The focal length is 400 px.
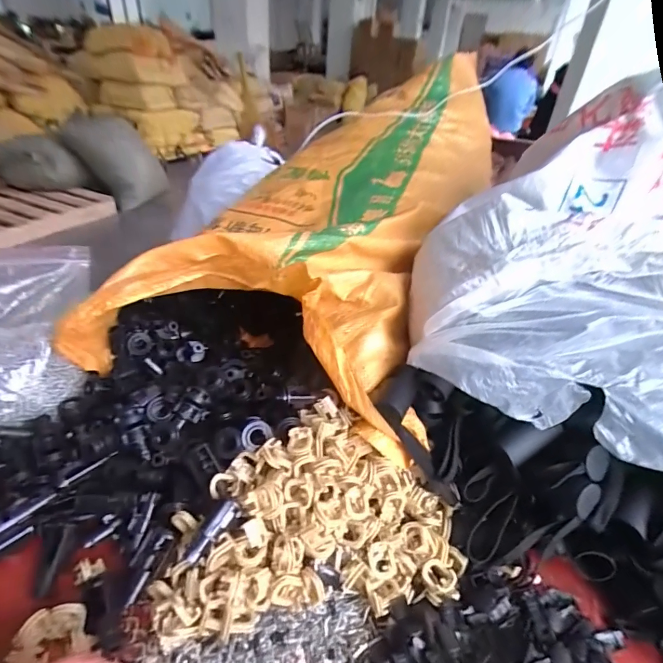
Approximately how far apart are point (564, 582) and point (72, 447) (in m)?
0.480

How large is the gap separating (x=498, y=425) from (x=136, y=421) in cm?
34.0

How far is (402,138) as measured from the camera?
0.743 metres

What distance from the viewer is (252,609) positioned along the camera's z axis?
1.010 ft

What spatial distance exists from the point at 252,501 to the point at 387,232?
389 mm

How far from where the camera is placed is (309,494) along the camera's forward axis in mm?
337

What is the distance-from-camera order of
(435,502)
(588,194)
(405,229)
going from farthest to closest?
(405,229)
(588,194)
(435,502)

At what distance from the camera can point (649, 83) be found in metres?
0.426

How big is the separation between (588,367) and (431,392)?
0.445ft

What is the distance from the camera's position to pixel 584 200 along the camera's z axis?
0.427 metres

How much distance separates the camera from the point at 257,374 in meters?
0.478

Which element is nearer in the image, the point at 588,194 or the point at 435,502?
the point at 435,502

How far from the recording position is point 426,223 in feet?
1.975

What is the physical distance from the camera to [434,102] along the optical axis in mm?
788

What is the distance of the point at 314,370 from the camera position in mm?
445

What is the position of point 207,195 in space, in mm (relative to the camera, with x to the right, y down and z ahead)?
(-342, -375, 1116)

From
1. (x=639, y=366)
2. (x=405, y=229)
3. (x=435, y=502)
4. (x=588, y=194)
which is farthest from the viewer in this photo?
(x=405, y=229)

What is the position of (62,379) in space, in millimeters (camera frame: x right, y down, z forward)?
(-285, 51, 427)

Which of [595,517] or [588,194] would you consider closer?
[595,517]

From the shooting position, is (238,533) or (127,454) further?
(127,454)

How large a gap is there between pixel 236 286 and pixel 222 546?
268 millimetres

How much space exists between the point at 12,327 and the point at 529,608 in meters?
0.568

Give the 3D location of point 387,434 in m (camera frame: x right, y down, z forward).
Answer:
(0.053, 0.098, 0.384)
